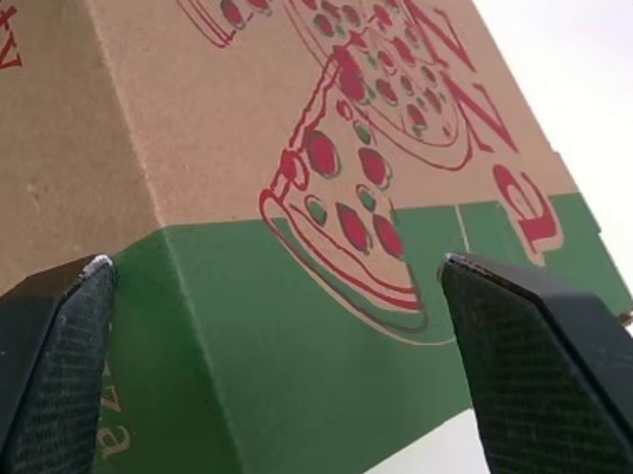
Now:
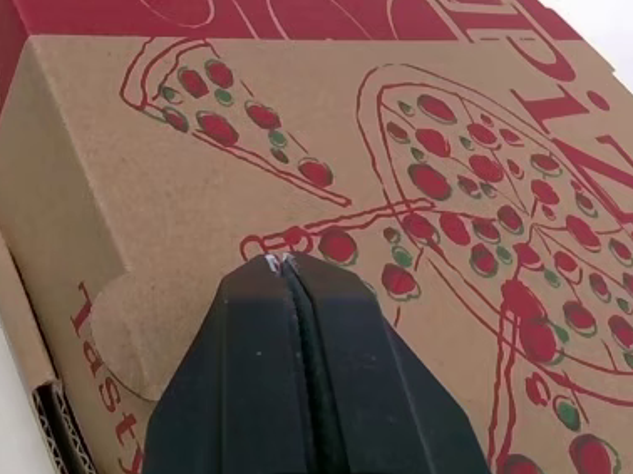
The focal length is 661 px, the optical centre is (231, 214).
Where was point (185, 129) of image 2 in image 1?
out of view
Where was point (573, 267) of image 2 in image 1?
[390, 65]
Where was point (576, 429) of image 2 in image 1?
[367, 143]
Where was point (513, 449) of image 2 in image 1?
[318, 128]
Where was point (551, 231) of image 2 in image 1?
[380, 38]
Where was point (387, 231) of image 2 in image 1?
out of view
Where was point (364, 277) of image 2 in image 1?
out of view
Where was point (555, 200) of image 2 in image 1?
[389, 23]
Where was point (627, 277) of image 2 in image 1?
[428, 91]
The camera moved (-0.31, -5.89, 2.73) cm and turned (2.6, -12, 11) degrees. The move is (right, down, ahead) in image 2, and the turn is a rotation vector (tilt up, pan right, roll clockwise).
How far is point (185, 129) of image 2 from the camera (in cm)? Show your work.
In image 1: out of view, so can't triangulate
Estimated depth ≈ 12.2 cm
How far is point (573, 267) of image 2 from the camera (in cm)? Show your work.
In image 1: (390, 65)
Lens distortion: small
Without the rotation = (390, 65) rotated by (-2.6, 12, -11) degrees = (511, 44)
Disparity in y = 44 − 267 = -223 px
Pixels from centre = 44 − 214 = -170 px
Depth = (focal length × move down − pixels from centre × move ahead) ÷ disparity = (661 × (-5.89) − (-170) × 2.73) ÷ (-223) = (-3893.29 − (-464.1)) ÷ (-223) = -3429.19 ÷ (-223) = 15.4 cm
